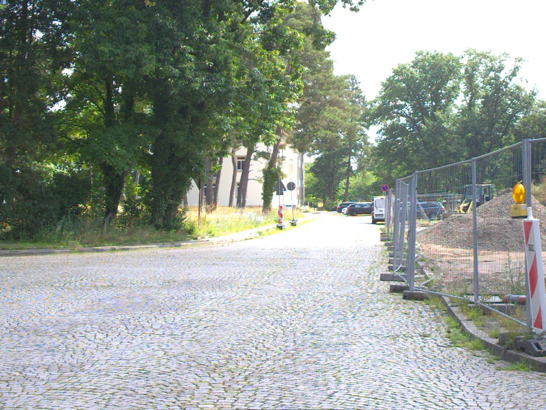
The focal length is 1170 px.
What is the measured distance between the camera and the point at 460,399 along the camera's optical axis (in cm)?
926

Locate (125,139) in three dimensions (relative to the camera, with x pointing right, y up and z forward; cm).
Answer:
(-549, 243, 4344)

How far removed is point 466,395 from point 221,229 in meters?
42.0

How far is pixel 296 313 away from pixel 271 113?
33.7 meters

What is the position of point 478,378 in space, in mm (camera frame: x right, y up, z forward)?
(1853, -1551, 10527)

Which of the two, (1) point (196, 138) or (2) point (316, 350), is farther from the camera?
(1) point (196, 138)

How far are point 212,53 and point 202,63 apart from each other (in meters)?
2.66

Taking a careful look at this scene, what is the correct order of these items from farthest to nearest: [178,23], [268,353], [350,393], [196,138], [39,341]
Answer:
1. [196,138]
2. [178,23]
3. [39,341]
4. [268,353]
5. [350,393]

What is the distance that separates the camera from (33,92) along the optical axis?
4258 centimetres

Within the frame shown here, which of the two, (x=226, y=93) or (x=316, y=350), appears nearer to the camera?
(x=316, y=350)

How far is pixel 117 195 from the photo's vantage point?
45379mm

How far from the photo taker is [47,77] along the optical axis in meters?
45.4

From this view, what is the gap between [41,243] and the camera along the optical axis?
39.3 m

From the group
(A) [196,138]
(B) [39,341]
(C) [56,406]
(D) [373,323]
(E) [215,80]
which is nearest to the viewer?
(C) [56,406]

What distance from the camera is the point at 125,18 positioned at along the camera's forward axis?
134ft

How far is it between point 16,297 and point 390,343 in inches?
307

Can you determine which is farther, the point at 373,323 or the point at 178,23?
the point at 178,23

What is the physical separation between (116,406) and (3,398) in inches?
38.5

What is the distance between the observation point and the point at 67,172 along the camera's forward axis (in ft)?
149

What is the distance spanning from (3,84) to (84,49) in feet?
13.4

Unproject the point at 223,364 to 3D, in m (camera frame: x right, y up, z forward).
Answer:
(-0.47, -1.51, 11.12)

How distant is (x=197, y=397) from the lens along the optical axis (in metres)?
9.33

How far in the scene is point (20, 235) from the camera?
45.1 metres
